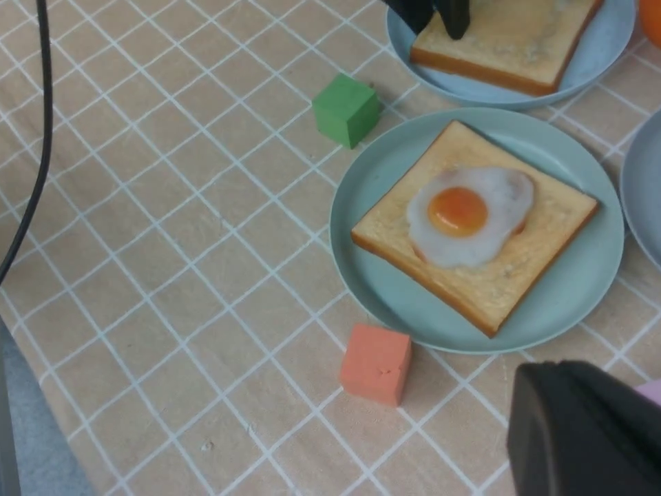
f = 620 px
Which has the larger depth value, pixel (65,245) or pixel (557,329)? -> Pixel (65,245)
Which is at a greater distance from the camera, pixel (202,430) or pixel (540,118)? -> Pixel (540,118)
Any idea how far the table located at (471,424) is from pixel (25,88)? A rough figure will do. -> 48 centimeters
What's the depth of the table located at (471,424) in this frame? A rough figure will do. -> 37 centimeters
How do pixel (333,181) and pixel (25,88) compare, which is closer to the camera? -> Pixel (333,181)
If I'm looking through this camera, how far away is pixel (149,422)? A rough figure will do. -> 40 centimeters
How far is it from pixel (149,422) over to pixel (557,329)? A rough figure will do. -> 26 centimeters
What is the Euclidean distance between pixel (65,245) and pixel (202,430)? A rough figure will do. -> 19 centimeters
